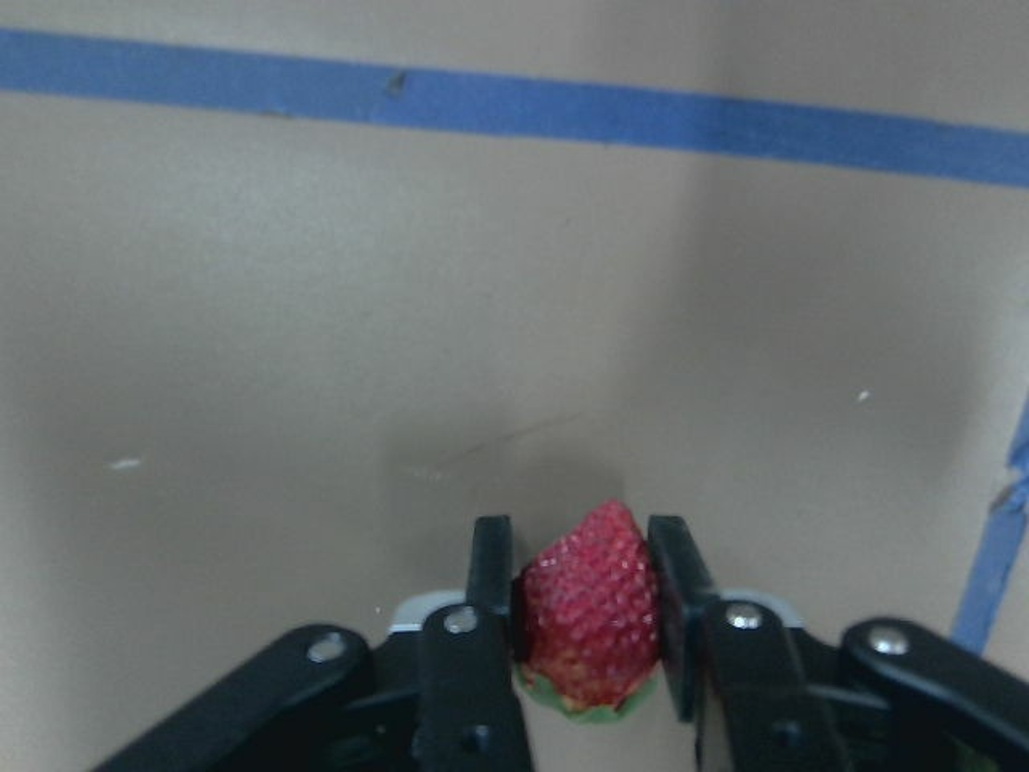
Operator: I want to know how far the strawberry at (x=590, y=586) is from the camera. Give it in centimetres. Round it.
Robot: 13
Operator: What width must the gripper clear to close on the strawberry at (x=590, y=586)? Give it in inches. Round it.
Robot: 1
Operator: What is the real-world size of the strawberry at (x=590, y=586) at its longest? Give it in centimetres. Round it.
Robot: 3
